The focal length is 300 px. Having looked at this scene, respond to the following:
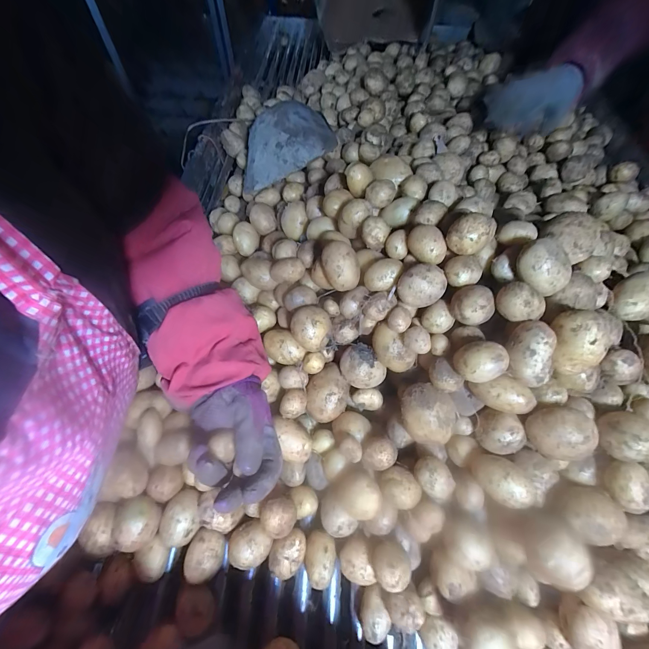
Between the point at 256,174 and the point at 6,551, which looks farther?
the point at 256,174

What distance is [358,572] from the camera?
321mm

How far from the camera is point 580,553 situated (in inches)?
9.01

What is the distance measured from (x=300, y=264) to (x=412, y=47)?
35.08 inches

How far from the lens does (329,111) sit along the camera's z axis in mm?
667

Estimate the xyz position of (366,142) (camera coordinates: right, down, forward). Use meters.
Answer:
(0.076, -0.324, 0.537)

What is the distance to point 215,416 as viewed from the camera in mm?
305

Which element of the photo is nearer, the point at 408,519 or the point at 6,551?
the point at 6,551

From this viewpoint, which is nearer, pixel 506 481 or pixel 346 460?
pixel 506 481

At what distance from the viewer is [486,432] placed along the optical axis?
0.30 m

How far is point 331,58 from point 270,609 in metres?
1.35

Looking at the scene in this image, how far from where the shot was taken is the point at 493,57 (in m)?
0.82

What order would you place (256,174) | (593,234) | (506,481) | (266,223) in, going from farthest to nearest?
(256,174), (266,223), (593,234), (506,481)

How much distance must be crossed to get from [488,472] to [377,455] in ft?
0.34

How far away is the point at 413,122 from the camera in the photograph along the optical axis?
0.60m

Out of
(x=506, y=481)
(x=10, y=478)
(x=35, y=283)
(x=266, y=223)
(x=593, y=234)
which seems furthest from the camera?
(x=266, y=223)

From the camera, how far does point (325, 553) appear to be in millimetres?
323

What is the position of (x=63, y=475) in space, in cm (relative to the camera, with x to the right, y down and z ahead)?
(-13.8, 8.0, 16.0)

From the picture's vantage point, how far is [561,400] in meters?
0.29

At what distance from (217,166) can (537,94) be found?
0.66 m

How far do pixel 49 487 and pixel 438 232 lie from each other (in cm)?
36.4

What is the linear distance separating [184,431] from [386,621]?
0.957 feet

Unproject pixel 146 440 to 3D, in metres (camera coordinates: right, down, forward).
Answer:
(-0.208, 0.136, 0.352)
